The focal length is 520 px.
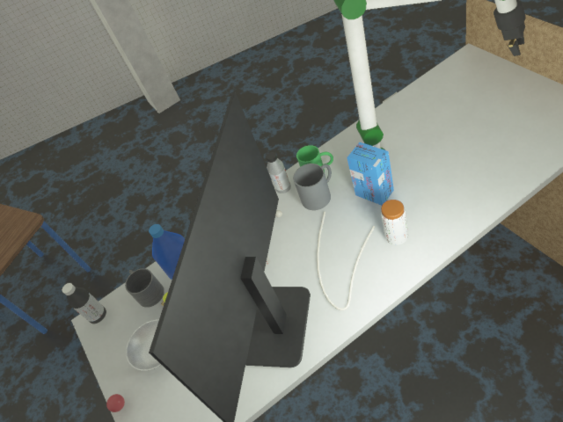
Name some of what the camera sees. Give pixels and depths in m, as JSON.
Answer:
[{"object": "bottle", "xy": [84, 303], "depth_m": 1.418}, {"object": "monitor", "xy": [230, 280], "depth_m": 1.058}, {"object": "box", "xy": [370, 173], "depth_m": 1.399}, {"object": "mug", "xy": [317, 192], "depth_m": 1.481}]

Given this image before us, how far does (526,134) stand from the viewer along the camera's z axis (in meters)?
1.512

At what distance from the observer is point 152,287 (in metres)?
1.437

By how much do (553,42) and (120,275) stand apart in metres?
2.219

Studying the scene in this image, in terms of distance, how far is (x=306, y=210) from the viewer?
5.076 ft

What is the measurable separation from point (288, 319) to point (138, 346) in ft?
1.352

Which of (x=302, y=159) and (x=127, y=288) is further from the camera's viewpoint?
(x=302, y=159)

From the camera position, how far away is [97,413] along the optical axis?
7.489ft

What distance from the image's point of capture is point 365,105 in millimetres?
1398

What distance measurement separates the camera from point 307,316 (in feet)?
4.336

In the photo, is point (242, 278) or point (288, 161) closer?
point (242, 278)

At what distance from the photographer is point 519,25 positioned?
132.6cm

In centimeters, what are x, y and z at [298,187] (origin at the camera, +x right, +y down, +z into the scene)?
(4.9, -6.6, 148.1)

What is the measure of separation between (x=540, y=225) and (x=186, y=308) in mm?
1739

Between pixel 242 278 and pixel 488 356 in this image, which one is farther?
pixel 488 356

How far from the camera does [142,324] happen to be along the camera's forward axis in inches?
55.09

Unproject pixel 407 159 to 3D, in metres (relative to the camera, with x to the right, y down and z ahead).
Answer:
(0.381, -0.155, 1.570)

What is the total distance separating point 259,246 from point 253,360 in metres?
0.285
